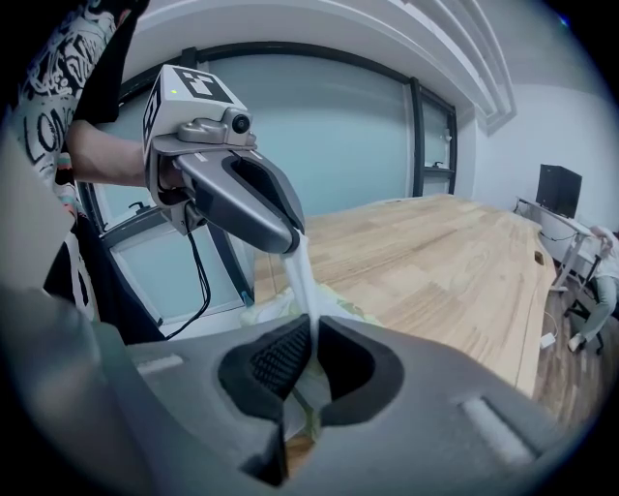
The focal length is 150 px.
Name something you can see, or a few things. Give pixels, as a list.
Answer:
- white wet wipe (304, 287)
- pack (340, 309)

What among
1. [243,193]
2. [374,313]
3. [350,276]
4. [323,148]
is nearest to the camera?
[243,193]

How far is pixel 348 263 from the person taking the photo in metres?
0.293

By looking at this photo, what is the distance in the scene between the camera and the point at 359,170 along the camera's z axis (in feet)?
3.356

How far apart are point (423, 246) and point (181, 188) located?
44.9 centimetres

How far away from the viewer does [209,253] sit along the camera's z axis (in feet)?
2.734

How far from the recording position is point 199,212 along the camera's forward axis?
9.2 cm

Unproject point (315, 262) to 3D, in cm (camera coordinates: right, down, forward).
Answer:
(0.6, 3.9, 31.0)

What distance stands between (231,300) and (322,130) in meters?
1.398

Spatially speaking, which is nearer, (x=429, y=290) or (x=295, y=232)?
(x=295, y=232)

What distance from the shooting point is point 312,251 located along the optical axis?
35.1 cm

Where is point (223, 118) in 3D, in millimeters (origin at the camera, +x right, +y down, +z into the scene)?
(-80, -112, 95)

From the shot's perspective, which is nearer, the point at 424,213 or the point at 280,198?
the point at 280,198

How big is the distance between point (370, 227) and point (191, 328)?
145.9 centimetres

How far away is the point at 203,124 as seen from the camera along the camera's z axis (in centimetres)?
8.1

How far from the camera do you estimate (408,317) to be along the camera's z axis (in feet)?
0.538

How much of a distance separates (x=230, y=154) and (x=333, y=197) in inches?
39.03

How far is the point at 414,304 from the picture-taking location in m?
0.179
